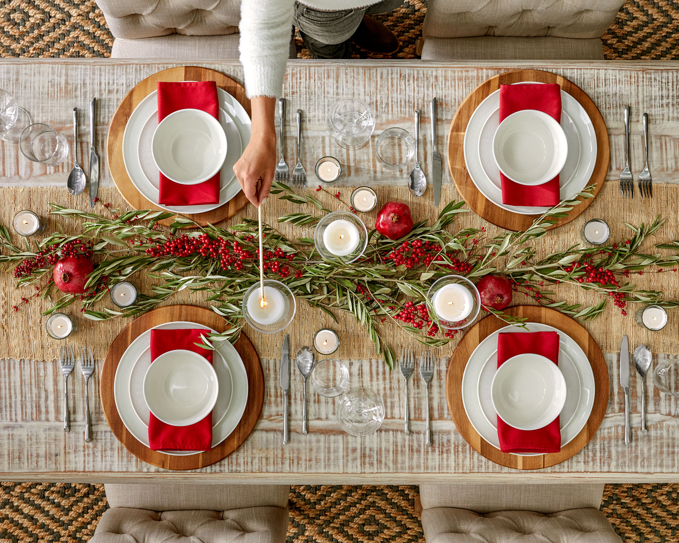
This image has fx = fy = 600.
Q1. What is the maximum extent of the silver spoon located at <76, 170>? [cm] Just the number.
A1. 19

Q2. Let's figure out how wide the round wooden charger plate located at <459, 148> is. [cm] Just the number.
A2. 34

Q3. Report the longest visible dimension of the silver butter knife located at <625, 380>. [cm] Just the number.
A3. 22

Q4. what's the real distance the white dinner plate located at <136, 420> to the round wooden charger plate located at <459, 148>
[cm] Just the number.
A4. 88

